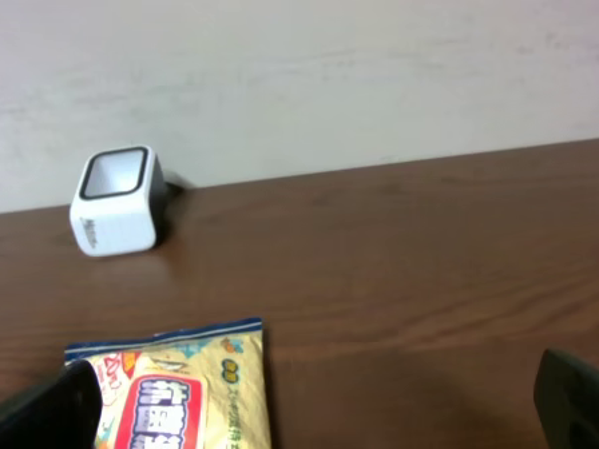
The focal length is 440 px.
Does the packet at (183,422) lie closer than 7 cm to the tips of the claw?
Nope.
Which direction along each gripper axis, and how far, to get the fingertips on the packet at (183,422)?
Left: 6.8 cm, down: 11.7 cm and forward: 9.9 cm.
